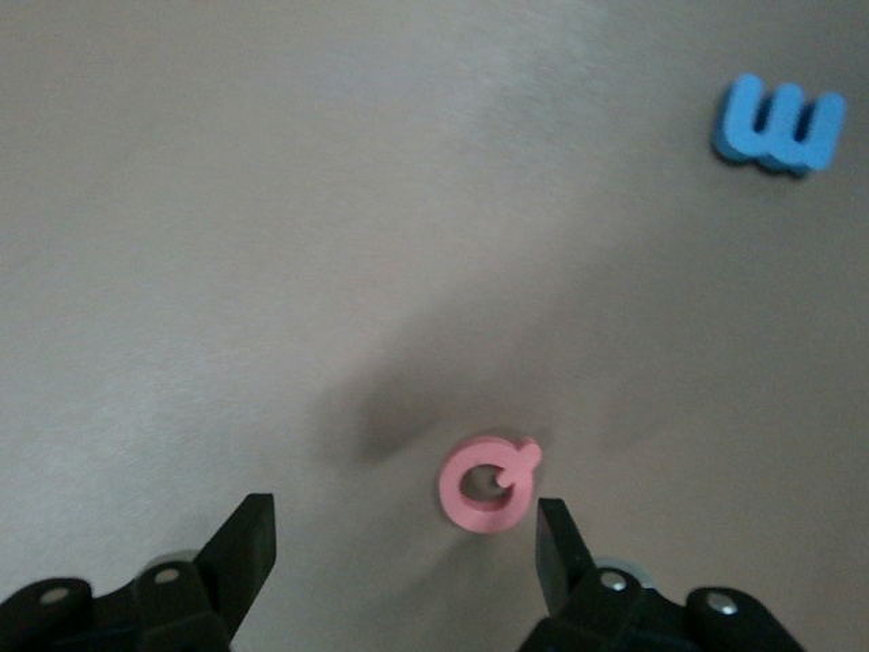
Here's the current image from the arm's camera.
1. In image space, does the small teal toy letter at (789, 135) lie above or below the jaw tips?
Above.
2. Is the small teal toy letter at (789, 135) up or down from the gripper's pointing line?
up
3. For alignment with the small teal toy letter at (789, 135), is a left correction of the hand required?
No.
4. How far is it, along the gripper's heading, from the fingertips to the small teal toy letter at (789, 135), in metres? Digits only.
0.015
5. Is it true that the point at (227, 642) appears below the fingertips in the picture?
Yes.
